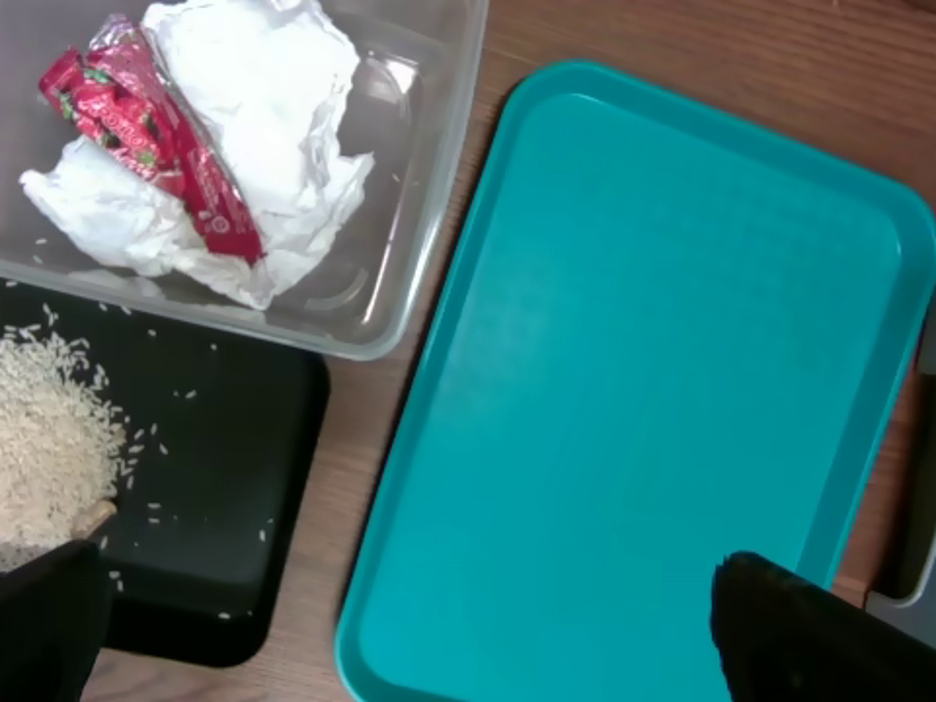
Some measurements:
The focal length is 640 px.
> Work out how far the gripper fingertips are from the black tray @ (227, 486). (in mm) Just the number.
303
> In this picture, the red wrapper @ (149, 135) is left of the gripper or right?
left
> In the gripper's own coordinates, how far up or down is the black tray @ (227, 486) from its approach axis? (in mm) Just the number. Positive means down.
163
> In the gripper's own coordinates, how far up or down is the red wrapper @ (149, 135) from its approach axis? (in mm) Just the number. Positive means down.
-29
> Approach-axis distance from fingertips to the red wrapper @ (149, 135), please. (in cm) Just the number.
27.6
